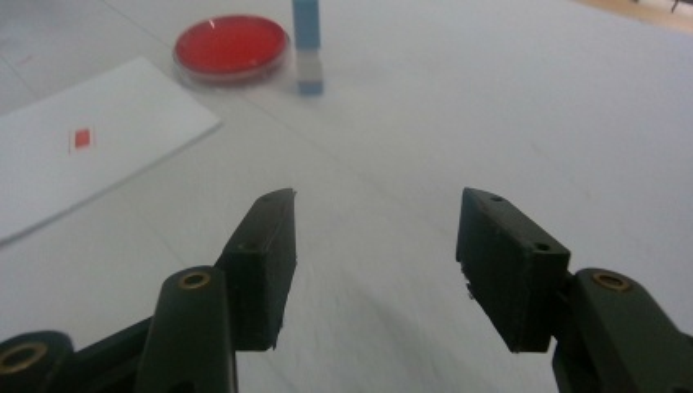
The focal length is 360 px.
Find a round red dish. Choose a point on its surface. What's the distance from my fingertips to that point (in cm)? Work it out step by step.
Where the fingertips would meet: pixel (374, 216), depth: about 11.2 cm
Round red dish: pixel (232, 45), depth: about 24.7 cm
Ahead = object depth - fingertip depth = 24.7 - 11.2 = 13.5 cm
Right of the fingertips: about -8.8 cm
Down from the fingertips: about -11.2 cm
Distance = sqrt(ahead^2 + right^2 + down^2) = sqrt(13.5^2 + (-8.8)^2 + (-11.2)^2) = 19.6 cm
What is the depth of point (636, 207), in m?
0.18
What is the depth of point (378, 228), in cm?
16.8
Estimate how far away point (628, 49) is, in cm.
27.2
